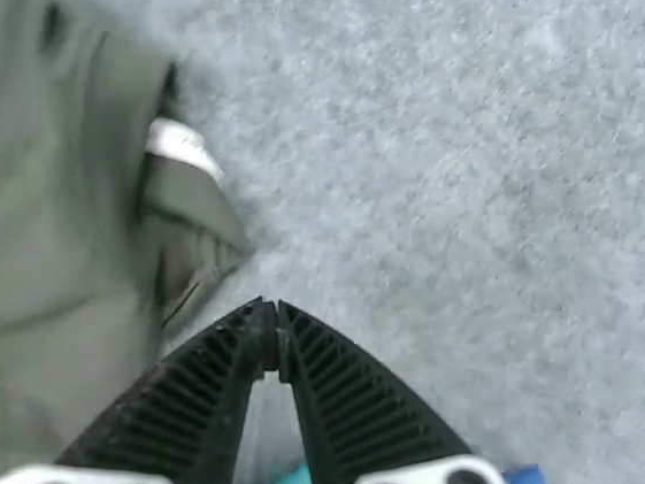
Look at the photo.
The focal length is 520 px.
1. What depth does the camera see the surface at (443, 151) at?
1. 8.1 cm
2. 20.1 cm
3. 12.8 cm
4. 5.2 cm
2
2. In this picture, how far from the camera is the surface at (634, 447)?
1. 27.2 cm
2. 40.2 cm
1
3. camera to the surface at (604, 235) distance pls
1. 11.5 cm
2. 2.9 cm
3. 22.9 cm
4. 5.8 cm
3
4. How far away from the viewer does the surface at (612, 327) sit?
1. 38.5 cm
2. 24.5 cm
2
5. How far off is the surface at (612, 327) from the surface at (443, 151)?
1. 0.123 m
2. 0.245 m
1
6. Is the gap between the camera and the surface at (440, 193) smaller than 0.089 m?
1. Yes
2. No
2
